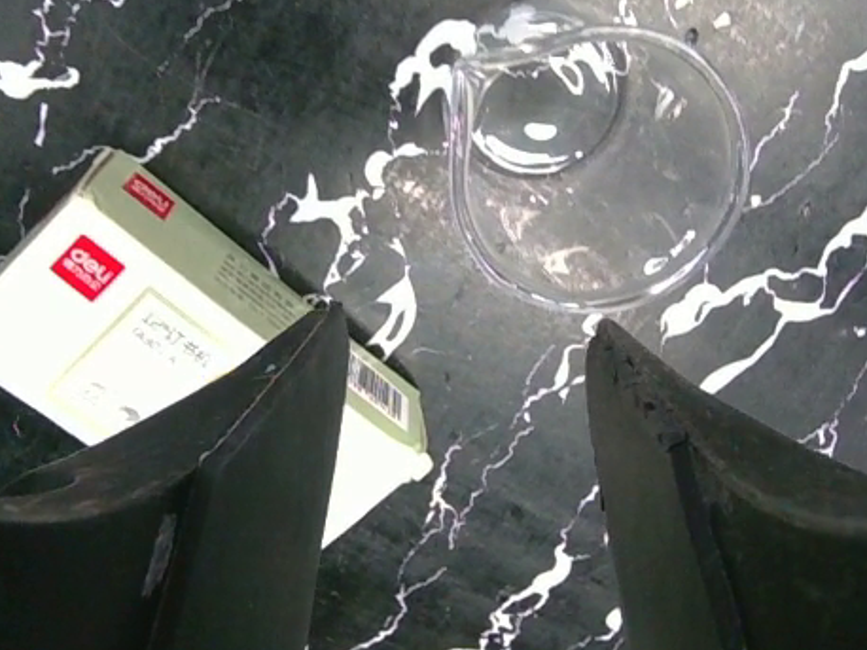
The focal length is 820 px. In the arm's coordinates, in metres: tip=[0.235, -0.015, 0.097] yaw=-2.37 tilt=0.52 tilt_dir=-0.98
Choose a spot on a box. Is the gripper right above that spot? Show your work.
Box: pixel (123, 309)
Spot straight below the gripper: (433, 189)
Error right in the picture ≈ -0.076 m
Error up in the picture ≈ -0.017 m
Picture right, in the arm's axes = (cos(yaw), sin(yaw)) = (cos(-2.37), sin(-2.37)) = (-0.717, -0.697)
Picture up, in the arm's axes = (-sin(yaw), cos(yaw)) = (0.697, -0.717)
Move = error right · picture right + error up · picture up = -0.076 · (-0.717, -0.697) + (-0.017) · (0.697, -0.717) = (0.043, 0.065) m
Target = tip + move = (0.235, -0.015) + (0.043, 0.065) = (0.278, 0.050) m
Distance to move = √(0.043² + 0.065²) = 0.078 m
Lined up (within 0.02 m)? 0.078 ≥ 0.02, so no
